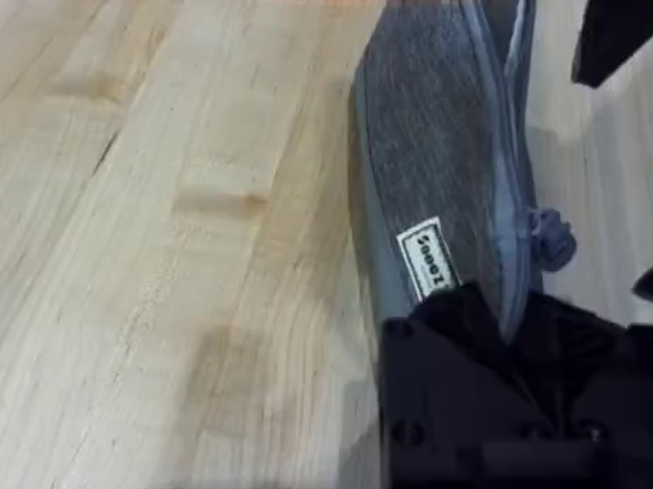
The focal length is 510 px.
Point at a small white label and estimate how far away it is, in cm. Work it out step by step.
Pixel: (424, 248)
Opposite edges: (407, 265), (449, 252)
Apparent size = √((449 - 407)² + (265 - 252)²) = 44 px
Physical size ≈ 1.9 cm
Distance from the camera = focal length · physical size / apparent size = 510 · 1.9 / 44 = 22.0 cm
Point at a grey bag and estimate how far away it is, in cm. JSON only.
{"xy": [460, 231], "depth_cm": 21.2}
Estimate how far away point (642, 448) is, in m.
0.109
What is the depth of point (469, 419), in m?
0.127
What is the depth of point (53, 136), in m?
0.277
